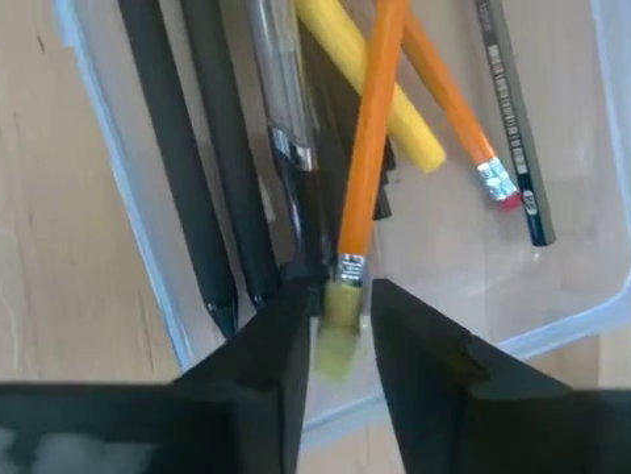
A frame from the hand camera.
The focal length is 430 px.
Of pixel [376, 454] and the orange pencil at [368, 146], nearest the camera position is the orange pencil at [368, 146].
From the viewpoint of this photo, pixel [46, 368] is 4.6 in away.
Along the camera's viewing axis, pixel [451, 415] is 2.5 in out.
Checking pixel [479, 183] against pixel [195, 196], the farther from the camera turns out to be pixel [479, 183].
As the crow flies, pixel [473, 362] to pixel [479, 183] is 3.6 in.
